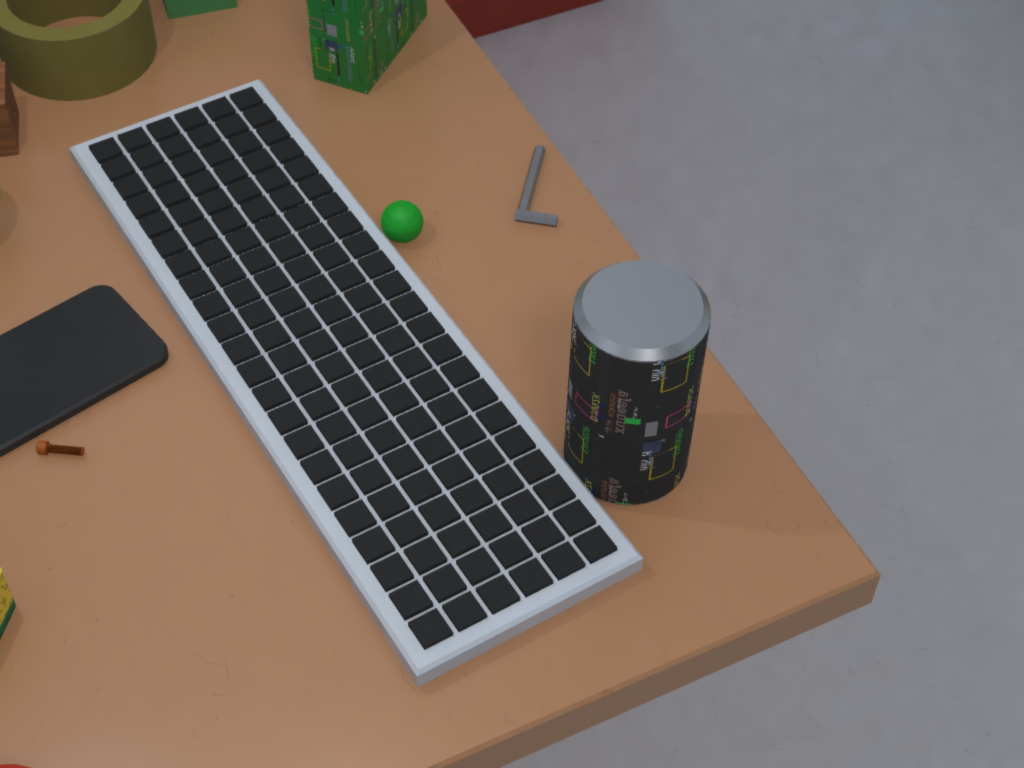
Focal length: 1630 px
> Can you see whether the hex key at column 529, row 192 or the bolt at column 58, row 449 is farther from the camera?
The hex key.
> Can you see whether pixel column 123, row 62 or the keyboard at column 355, row 381 is farther from the camera?
Pixel column 123, row 62.
> Can you see whether the ball at column 402, row 221 or pixel column 904, row 306 is farther from the camera?
Pixel column 904, row 306.
> Can you see whether pixel column 75, row 149 or pixel column 42, row 451 is farther from the camera?
Pixel column 75, row 149.
> Can you see whether pixel column 338, row 468 or pixel column 223, row 148 is farther from the camera?
Pixel column 223, row 148.
> depth from camera for pixel column 472, row 510
Write numbers in words.
Eighty-three centimetres.
